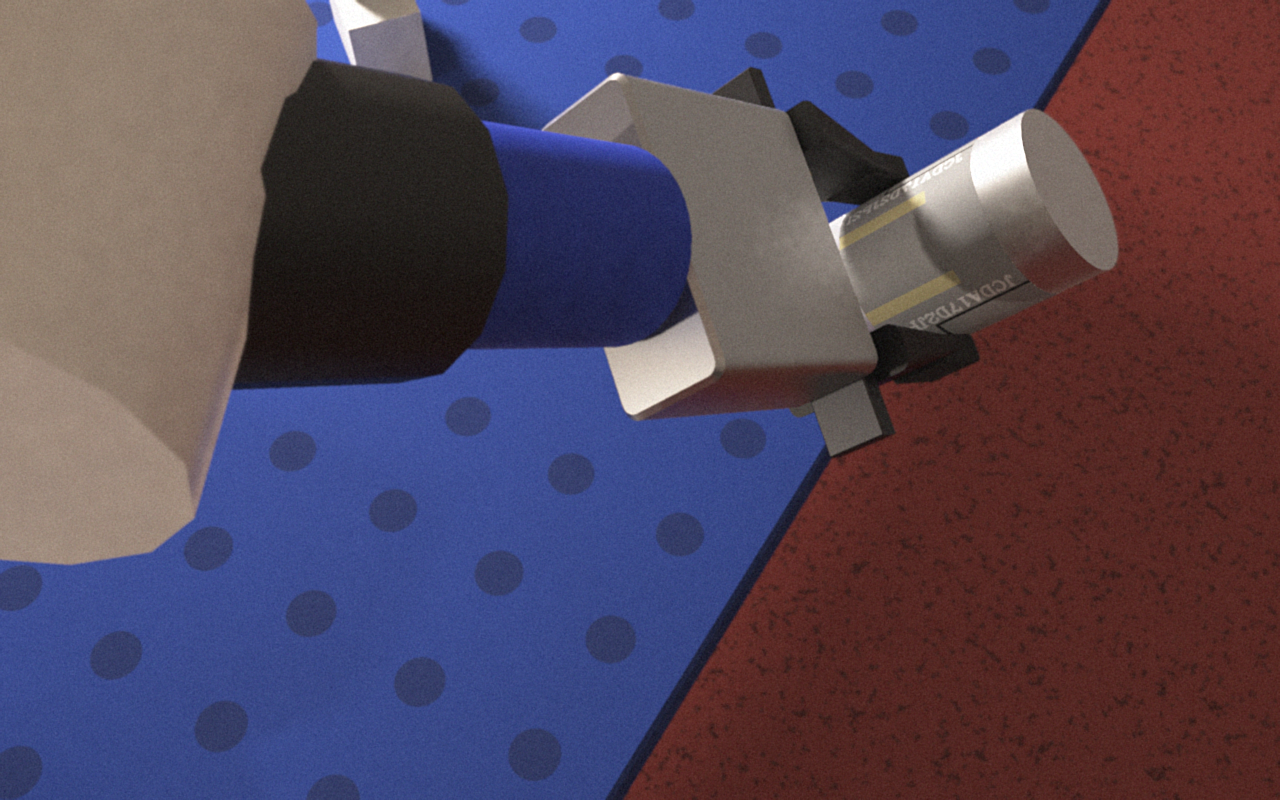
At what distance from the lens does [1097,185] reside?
0.36m

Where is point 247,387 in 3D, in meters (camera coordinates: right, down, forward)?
(-0.063, -0.002, 0.206)

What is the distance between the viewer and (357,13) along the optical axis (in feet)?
2.03

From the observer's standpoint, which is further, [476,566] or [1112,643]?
[1112,643]

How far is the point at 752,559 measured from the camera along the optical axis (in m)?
0.52

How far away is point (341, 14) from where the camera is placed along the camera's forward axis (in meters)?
0.62

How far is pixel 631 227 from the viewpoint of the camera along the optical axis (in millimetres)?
246

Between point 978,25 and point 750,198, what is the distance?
1.470ft

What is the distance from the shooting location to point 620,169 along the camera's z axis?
250 mm

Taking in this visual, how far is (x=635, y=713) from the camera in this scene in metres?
0.49

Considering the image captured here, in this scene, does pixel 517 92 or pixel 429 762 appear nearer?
pixel 429 762

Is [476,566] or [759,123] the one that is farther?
[476,566]

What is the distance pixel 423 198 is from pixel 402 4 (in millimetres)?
459

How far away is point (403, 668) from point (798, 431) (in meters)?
0.19

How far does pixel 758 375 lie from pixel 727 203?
4.1cm

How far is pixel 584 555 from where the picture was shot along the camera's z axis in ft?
1.71

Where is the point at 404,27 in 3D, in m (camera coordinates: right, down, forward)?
(-0.114, -0.181, 0.624)

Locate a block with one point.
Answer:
[383, 35]
